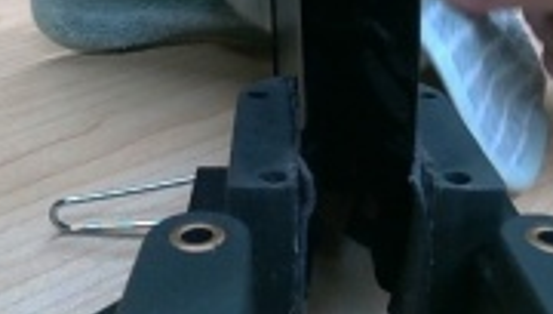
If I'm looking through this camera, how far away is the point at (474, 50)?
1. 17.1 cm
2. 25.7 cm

2

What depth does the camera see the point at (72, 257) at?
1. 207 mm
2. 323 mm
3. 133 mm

1

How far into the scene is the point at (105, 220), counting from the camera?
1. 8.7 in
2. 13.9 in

1

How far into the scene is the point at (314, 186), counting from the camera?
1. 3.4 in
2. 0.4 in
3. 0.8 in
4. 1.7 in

1

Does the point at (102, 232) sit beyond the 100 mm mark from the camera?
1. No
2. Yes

2

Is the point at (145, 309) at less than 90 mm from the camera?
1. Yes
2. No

1

